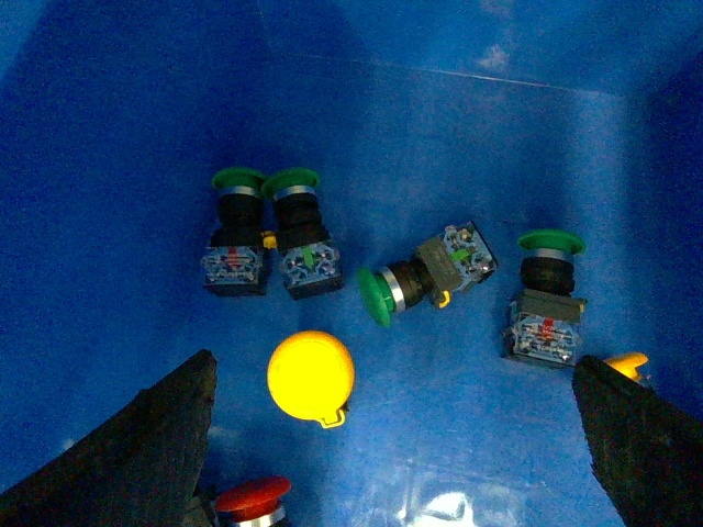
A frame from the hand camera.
- how much to move the arm left or right and up or down so it lines up with the yellow button at <311, 376>
- 26 mm left, then 67 mm down
- Guess how far the yellow button at <311, 376> is from the lens.
- 191 mm
